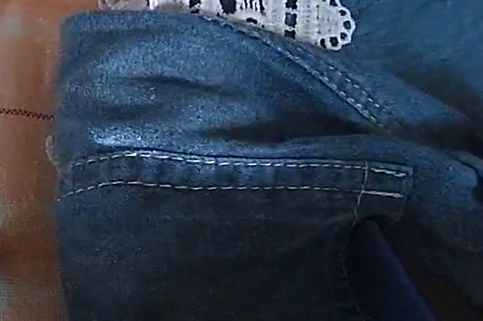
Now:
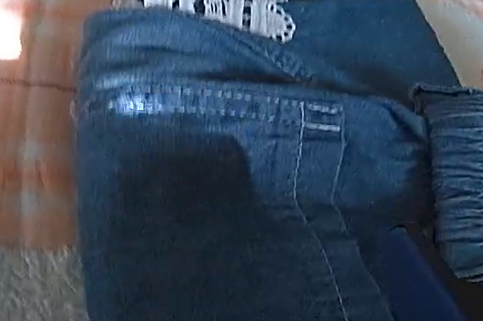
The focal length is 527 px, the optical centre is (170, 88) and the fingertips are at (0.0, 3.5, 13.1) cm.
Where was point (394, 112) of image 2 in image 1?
[481, 178]
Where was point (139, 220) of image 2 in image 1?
out of view
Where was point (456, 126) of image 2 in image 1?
out of view
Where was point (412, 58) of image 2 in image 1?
out of view
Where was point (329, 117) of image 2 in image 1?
[395, 182]
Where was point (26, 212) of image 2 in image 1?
out of view
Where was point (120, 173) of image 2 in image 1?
[122, 261]
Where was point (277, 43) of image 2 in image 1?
[334, 54]
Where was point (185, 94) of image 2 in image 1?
[220, 167]
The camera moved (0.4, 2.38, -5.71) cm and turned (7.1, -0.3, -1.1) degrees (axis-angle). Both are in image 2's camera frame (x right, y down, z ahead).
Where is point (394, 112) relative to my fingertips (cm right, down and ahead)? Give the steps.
Same point in image 1: (481, 178)
Lens distortion: large, but it mostly cancels out here
With the camera's turn undone = (481, 178) rotated by (-7.1, 0.3, 1.1) degrees = (492, 254)
Shift in y = 254 - 112 = 142 px
Pixels from centre = 254 - 88 = 166 px
Depth = (focal length × move down - pixels from centre × move ahead) / shift = (527 × 2.38 - 166 × (-5.71)) / 142 = (1254.26 - (-947.86)) / 142 = 2202.12 / 142 = 15.5 cm
Right of the camera ≈ 7.1 cm
Down from the camera ≈ 0.8 cm
From the fingertips = (right, down, depth) - fingertips = (7.1, 0.8, 15.5) - (0.0, 3.5, 13.1) = (7.1, -2.7, 2.4) cm
Is that point where the fingertips would close? no
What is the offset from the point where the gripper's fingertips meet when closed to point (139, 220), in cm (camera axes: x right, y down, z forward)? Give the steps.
Same point in image 1: out of view, so can't triangulate
Depth ≈ 13.8 cm
Right of the camera = (x - centre x) × depth / focal length = (139 - 170) × 13.8 / 527 = -0.8 cm
Down from the camera = (y - centre y) × depth / focal length = (220 - 88) × 13.8 / 527 = 3.5 cm
From the fingertips = (right, down, depth) - fingertips = (-0.8, 3.5, 13.8) - (0.0, 3.5, 13.1) = (-0.8, 0.0, 0.7) cm
Is that point where the fingertips would close? maybe
